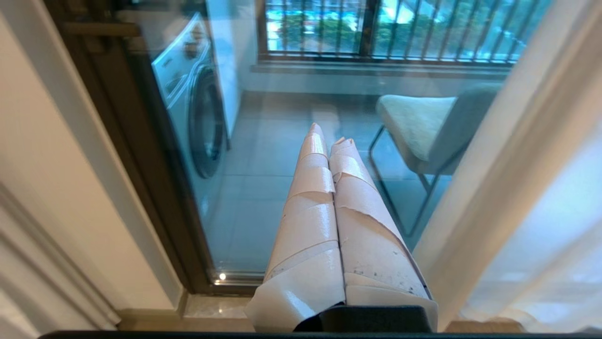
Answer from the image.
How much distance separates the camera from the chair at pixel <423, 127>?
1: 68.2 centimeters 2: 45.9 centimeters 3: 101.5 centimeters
1

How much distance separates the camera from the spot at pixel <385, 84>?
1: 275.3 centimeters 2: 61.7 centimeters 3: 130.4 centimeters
2

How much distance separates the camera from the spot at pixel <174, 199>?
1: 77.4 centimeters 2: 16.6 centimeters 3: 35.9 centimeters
1

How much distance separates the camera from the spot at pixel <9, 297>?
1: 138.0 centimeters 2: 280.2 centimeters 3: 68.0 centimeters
3

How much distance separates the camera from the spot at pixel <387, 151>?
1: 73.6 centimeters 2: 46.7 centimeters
1

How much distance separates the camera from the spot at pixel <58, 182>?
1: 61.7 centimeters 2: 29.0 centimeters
1

